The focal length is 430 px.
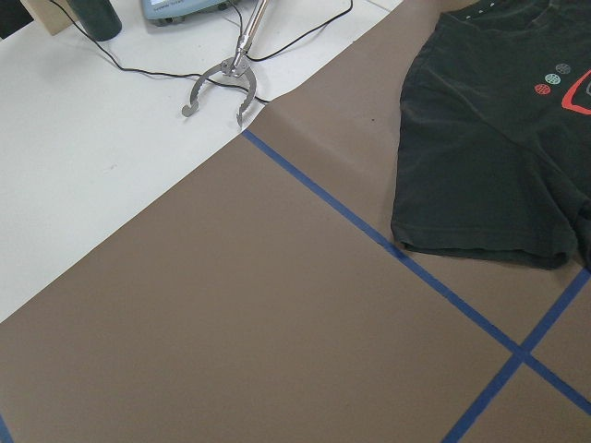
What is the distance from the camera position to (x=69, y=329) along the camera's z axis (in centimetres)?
45.6

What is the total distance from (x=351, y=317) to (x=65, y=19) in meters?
0.877

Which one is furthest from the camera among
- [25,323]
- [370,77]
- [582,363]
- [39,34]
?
[39,34]

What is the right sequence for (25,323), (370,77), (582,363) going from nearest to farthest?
(582,363)
(25,323)
(370,77)

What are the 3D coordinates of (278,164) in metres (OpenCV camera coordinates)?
(-0.022, -0.073, 0.526)

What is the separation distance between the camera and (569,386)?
36.9cm

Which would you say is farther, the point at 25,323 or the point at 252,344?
the point at 25,323

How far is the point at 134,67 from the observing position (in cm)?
81.2

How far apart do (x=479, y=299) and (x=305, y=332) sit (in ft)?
0.565

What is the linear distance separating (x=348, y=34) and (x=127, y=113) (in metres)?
0.420

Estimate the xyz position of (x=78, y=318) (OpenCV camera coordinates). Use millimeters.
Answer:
(-234, 102, 461)

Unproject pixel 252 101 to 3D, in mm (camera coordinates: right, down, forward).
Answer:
(-73, -207, 724)

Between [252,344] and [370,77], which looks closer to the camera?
[252,344]

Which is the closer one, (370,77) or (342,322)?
(342,322)

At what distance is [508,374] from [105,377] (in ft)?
1.251

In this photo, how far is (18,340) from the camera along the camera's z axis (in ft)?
1.502

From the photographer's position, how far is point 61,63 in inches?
33.44

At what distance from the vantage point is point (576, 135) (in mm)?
485

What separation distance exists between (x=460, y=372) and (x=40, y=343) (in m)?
0.424

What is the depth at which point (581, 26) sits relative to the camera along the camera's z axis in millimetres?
565

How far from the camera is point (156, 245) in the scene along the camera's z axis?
492 millimetres

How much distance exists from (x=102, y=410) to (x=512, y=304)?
406 millimetres

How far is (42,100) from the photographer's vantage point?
0.803 meters
